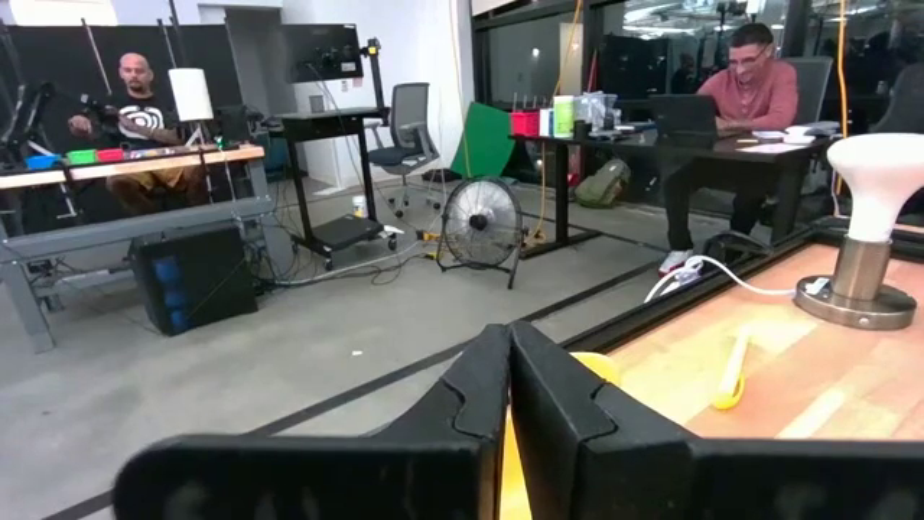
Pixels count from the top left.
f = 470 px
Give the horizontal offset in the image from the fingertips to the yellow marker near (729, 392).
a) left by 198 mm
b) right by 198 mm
b) right by 198 mm
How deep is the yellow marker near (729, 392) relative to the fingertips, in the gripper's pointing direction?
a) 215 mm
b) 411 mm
a) 215 mm
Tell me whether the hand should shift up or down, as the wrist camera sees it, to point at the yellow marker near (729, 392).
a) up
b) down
b) down
